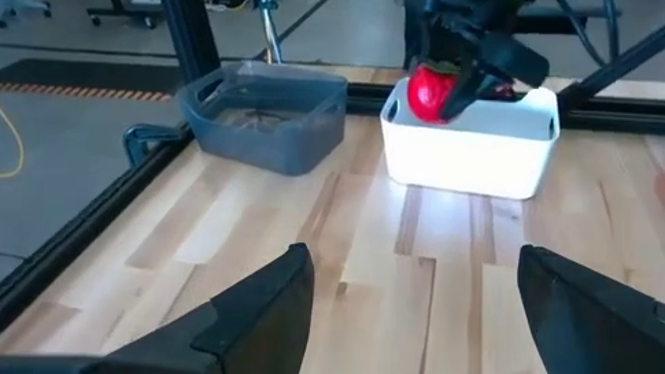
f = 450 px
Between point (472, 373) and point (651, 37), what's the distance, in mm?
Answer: 479 mm
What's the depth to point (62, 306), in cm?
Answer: 43 cm
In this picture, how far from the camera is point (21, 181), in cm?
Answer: 225 cm
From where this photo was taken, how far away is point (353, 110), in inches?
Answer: 27 in
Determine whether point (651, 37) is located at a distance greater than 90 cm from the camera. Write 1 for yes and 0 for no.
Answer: 0
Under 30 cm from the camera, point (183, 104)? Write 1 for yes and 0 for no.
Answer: 0
